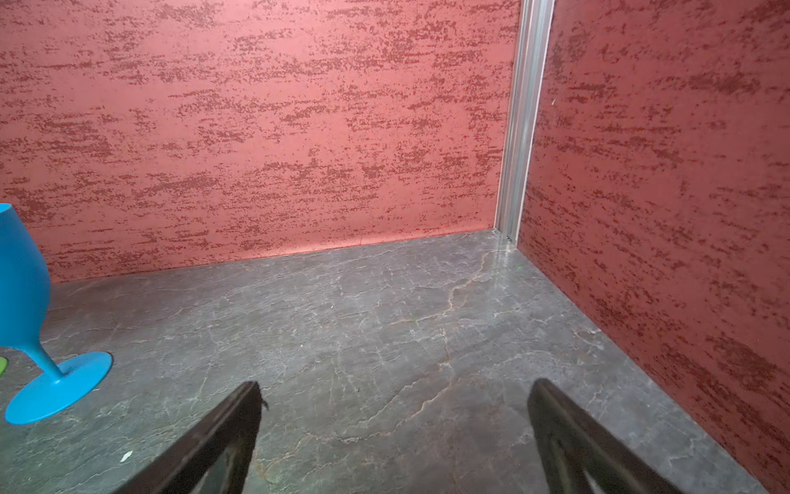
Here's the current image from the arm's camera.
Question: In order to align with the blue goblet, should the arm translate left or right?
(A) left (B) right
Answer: A

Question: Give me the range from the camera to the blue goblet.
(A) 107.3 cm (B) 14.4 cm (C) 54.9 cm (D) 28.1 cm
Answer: D

